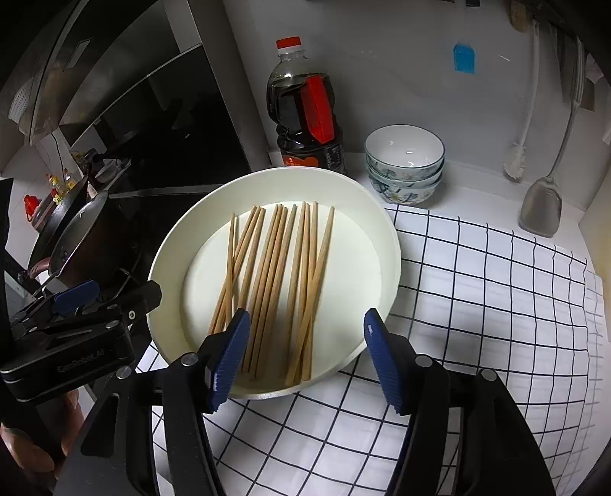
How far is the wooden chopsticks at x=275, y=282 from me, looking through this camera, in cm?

27.1 cm

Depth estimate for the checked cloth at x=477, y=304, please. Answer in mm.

229 mm

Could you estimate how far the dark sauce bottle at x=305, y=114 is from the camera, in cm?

27.3 cm

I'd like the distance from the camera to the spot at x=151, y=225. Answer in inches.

18.0 in

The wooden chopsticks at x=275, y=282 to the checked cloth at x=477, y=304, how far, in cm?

25.1 cm

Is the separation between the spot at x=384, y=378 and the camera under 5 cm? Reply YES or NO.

NO

